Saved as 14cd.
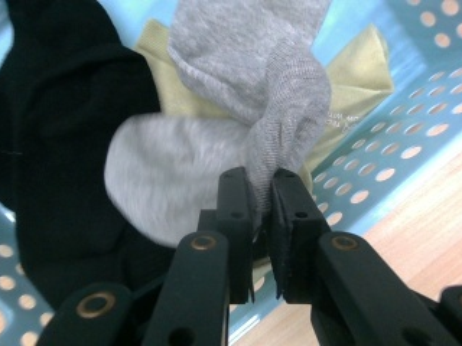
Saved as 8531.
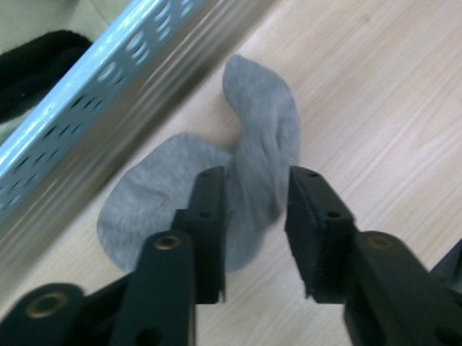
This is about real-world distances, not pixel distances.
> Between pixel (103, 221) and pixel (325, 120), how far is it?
13.9 cm
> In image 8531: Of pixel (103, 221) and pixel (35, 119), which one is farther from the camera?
Pixel (103, 221)
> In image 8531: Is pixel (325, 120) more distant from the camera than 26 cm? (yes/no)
No
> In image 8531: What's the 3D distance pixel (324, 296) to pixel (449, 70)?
18.2 cm
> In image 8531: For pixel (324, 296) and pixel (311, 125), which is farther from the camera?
Pixel (311, 125)
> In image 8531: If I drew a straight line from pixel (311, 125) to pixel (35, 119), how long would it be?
14.2 cm
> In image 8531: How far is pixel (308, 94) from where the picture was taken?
18.1 cm
